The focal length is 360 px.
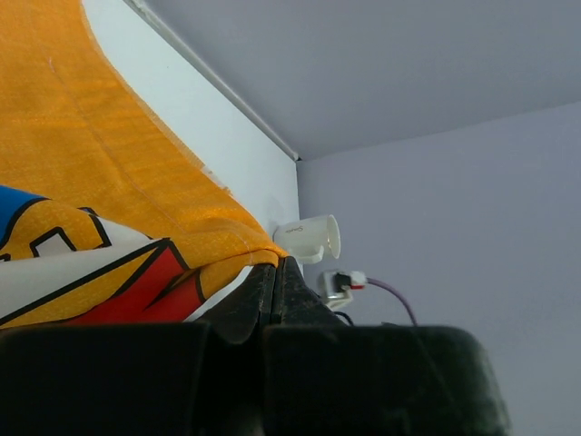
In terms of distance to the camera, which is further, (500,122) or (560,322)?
(500,122)

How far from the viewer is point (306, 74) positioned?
1.955ft

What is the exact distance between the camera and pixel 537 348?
65.1 cm

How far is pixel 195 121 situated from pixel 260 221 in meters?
0.215

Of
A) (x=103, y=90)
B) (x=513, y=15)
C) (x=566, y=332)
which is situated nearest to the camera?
(x=103, y=90)

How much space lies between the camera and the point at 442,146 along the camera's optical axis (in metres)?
0.797

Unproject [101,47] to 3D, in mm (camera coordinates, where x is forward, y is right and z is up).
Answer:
(361, -197, 180)

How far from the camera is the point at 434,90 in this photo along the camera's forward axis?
651 mm

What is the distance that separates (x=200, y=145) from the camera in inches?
19.57

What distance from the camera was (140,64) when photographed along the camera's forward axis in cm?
41.1

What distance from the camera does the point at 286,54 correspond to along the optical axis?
547mm

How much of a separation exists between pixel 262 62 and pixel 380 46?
184 mm

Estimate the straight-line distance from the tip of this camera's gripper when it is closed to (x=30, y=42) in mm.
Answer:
291

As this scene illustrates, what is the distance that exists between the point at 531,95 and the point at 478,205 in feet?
0.754

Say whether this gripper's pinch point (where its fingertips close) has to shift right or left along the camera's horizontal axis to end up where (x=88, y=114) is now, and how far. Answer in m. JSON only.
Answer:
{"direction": "left", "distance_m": 0.166}

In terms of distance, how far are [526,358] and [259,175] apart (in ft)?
1.984

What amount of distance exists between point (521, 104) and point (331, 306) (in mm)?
591

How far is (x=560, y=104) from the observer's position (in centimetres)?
70.9

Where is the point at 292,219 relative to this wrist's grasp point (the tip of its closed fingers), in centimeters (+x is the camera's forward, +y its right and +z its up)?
(64.6, 0.5, 2.5)

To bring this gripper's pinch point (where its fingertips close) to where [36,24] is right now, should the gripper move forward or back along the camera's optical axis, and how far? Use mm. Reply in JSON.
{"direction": "forward", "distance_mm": 141}

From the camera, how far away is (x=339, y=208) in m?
0.869

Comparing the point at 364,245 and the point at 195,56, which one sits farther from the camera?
the point at 364,245

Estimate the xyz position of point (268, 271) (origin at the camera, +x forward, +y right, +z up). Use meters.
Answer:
(0.121, -0.008, -0.016)

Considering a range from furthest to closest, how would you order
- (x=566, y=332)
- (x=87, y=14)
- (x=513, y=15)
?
(x=566, y=332), (x=513, y=15), (x=87, y=14)

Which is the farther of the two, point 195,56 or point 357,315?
point 357,315

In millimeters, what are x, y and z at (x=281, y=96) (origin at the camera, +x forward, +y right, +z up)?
(653, -21, 233)
